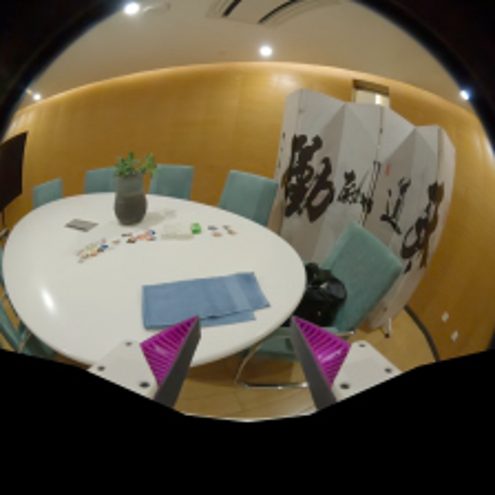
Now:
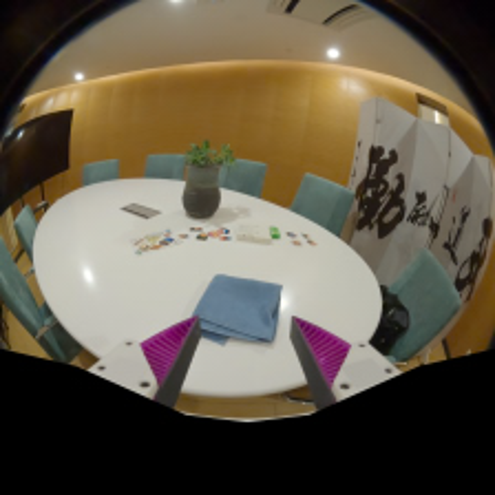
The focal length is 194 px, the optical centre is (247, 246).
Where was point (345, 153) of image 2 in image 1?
[274, 147]
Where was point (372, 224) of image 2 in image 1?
[301, 209]
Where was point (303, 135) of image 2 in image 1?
[232, 135]
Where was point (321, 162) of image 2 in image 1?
[250, 158]
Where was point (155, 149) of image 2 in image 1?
[94, 164]
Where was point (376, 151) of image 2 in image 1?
[299, 140]
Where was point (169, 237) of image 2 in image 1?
[104, 244]
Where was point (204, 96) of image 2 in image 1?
[138, 106]
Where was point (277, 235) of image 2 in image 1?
[197, 230]
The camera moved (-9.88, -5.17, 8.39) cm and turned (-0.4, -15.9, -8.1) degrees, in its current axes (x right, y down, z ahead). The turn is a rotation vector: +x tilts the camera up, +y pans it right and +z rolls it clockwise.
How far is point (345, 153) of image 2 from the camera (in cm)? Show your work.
In image 1: (274, 147)
Lens distortion: too large to triangulate
Depth ≈ 223.1 cm
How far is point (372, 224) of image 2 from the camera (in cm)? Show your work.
In image 1: (301, 209)
Lens distortion: too large to triangulate
Depth ≈ 140.3 cm
